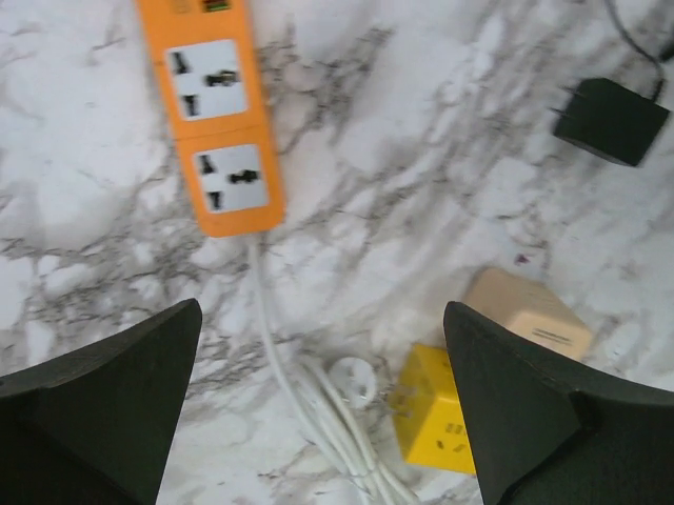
Does the gripper undershoot the beige cube plug adapter with its fingertips when it advances 0.064 meters in its pointing direction? Reply YES or NO. NO.
Picture-wise, does getting the orange power strip to the beige cube plug adapter require moving it down or up? Down.
Which side of the orange power strip are the jaws on in the picture, left or right? Right.
On which side of the beige cube plug adapter do the gripper's jaws appear in the photo, left or right? Left.
If the gripper were moved 0.3 meters forward, would its fingertips stop short of the orange power strip? Reply YES or NO. NO.
